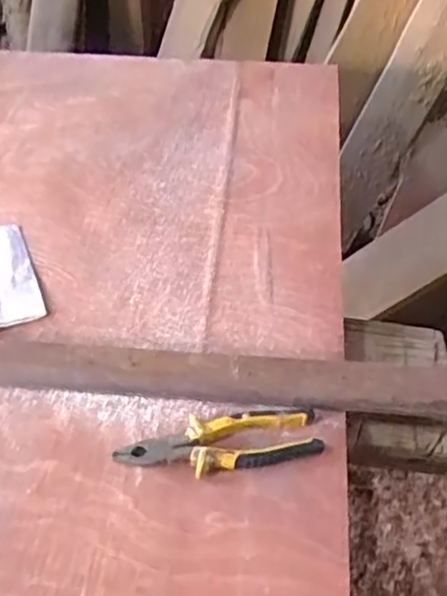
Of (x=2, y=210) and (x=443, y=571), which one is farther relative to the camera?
(x=443, y=571)

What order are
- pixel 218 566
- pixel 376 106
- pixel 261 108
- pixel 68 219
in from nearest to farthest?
pixel 218 566 → pixel 68 219 → pixel 261 108 → pixel 376 106

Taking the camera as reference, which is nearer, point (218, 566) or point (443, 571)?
point (218, 566)

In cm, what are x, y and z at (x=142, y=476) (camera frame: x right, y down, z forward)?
(-7.9, 17.5, 64.6)

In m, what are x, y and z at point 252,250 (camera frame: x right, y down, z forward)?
(0.037, -0.061, 0.826)

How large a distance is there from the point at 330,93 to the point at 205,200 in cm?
30.0

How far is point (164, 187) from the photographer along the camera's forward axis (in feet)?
2.973

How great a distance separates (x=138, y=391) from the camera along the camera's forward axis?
701 mm

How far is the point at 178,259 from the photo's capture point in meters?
0.818

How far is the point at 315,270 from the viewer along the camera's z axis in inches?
31.84

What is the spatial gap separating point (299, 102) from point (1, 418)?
2.079 feet

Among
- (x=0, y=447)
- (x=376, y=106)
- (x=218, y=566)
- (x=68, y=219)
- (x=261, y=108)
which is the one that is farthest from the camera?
(x=376, y=106)

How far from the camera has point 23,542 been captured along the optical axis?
0.610 m

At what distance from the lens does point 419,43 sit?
120.6 cm

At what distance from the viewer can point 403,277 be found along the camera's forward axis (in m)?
1.324

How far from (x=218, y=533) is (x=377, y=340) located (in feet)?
1.017

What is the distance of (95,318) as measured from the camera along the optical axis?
76.3cm

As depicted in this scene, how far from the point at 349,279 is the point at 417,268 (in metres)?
0.139

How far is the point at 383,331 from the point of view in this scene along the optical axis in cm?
80.6

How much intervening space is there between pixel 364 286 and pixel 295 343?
65.7 cm

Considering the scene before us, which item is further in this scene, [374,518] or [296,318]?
[374,518]

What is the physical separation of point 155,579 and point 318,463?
0.614 ft

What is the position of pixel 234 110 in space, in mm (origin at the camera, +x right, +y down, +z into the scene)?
(17, -293, 1001)
